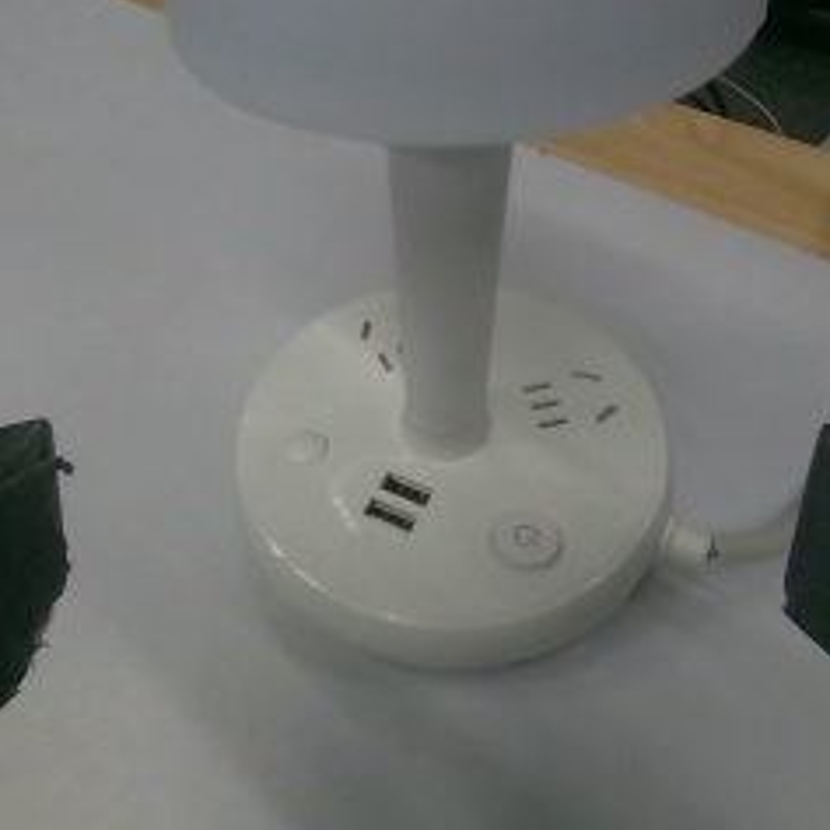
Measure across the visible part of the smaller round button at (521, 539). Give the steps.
True size ≈ 1.6 cm
Edges: (492, 539), (562, 539)
Apparent size = 562 − 492 = 70 px
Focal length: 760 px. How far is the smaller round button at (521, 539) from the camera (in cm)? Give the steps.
Distance = focal length × true size ÷ apparent size = 760 × 1.6 ÷ 70 = 17.4 cm
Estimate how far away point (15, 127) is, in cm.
38.0
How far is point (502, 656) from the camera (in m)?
0.177
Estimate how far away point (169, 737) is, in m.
0.191
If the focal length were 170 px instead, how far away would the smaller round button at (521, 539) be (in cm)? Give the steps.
Distance = focal length × true size ÷ apparent size = 170 × 1.6 ÷ 70 = 3.9 cm
